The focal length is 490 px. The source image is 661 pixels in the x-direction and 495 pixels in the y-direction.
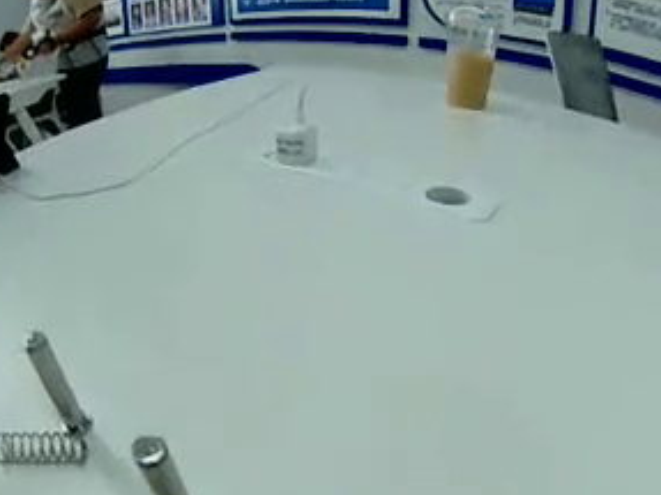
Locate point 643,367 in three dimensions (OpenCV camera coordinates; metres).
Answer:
(0.185, 0.064, 0.236)

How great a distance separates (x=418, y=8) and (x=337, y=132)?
5.896ft

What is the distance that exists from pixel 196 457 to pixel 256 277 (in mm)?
148

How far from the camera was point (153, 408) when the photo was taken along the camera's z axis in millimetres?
220

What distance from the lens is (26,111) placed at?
1.785 metres

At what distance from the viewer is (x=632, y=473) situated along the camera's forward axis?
0.573 feet

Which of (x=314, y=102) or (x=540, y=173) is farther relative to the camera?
(x=314, y=102)

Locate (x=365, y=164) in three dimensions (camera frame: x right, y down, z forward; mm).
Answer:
(36, -89, 515)

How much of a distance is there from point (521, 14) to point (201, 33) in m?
2.051

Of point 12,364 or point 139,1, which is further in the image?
point 139,1

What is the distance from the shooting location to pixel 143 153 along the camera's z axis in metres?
0.589

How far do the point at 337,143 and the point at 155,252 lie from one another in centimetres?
29.2

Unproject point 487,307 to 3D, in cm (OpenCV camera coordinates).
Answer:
(9.8, 3.6, 28.9)

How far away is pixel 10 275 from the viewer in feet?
1.123

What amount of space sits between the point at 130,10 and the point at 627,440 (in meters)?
4.018

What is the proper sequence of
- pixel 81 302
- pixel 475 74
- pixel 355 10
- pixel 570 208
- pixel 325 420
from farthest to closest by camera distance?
pixel 355 10
pixel 475 74
pixel 570 208
pixel 81 302
pixel 325 420

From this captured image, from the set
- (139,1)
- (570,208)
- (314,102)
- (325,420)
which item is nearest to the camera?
(325,420)

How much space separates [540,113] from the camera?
2.589 ft

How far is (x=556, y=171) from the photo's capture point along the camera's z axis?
52.1 cm

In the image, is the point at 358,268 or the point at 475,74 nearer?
the point at 358,268

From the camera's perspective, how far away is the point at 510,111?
789mm

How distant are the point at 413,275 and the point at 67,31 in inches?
97.21

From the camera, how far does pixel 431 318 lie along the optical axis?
0.280 m
